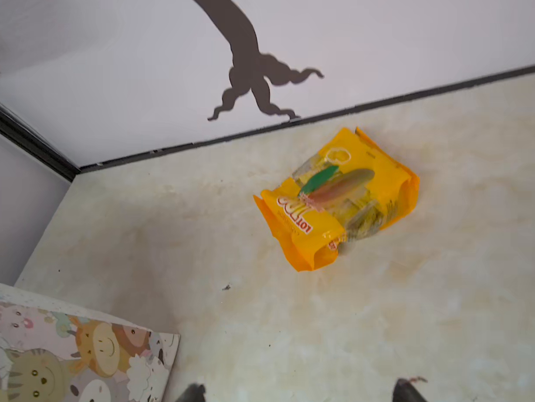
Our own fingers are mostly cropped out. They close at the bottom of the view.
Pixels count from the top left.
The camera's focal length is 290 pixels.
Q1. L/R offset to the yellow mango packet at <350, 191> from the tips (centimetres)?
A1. My estimate is 6.8 centimetres right.

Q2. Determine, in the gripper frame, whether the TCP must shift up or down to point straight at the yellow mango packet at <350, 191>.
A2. Go down.

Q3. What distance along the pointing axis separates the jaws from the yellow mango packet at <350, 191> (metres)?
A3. Roughly 0.266 metres.

